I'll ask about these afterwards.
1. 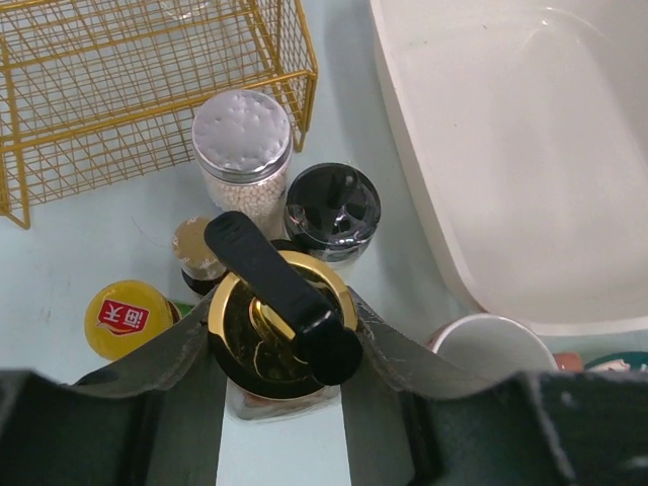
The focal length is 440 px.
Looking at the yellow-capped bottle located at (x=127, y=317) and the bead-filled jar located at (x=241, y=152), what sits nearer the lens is the yellow-capped bottle.
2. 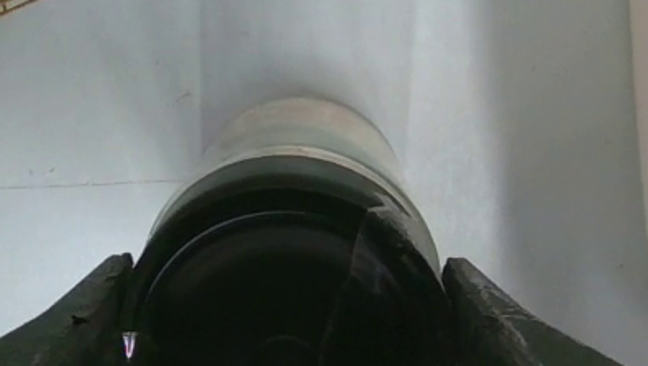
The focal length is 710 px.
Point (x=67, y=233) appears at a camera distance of 9 inches.
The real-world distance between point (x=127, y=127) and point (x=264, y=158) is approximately 4 inches.
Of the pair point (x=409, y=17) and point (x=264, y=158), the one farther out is point (x=409, y=17).
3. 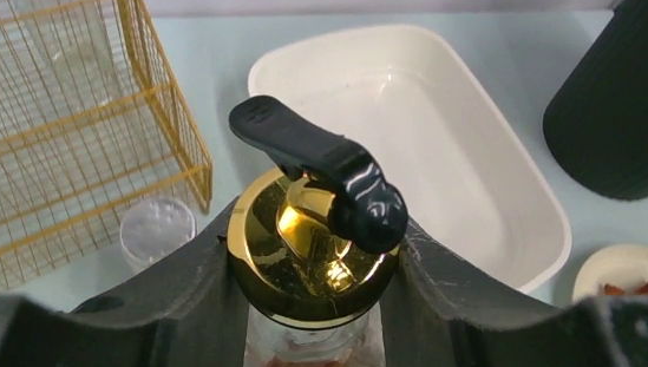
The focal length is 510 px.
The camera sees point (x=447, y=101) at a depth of 26 inches.
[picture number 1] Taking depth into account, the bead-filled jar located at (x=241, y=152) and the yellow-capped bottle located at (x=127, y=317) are 4 inches apart.
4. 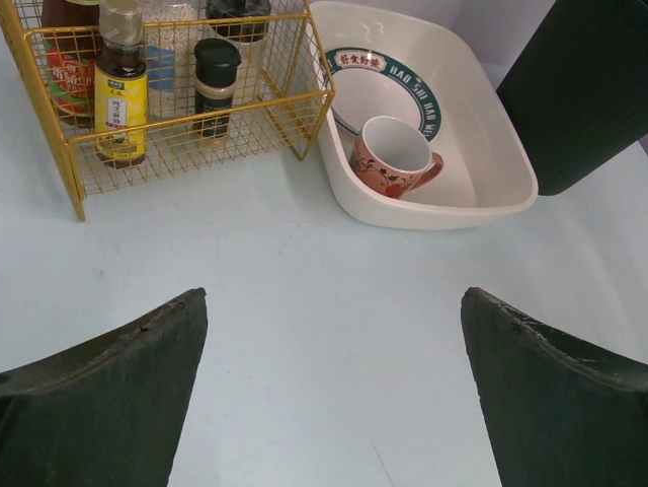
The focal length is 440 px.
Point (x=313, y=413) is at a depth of 16 inches.
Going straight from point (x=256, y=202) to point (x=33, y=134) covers 9 inches.
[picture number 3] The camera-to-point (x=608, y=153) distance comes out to 24 inches.
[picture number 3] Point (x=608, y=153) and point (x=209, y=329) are 25 inches apart.
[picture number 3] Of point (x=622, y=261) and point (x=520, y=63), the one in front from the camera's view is point (x=622, y=261).
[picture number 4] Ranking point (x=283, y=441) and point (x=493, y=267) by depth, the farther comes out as point (x=493, y=267).
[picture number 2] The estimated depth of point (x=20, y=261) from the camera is 9 inches.
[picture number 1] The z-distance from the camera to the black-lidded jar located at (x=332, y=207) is 11 inches.
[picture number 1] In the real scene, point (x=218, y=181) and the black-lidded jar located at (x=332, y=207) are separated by 3 inches, point to point.
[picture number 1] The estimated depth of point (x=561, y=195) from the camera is 17 inches.
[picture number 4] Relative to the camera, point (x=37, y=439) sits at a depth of 3 inches.
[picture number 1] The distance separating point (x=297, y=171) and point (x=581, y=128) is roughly 11 inches.
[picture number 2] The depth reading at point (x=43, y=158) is 9 inches.
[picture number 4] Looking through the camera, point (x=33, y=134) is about 18 inches away.
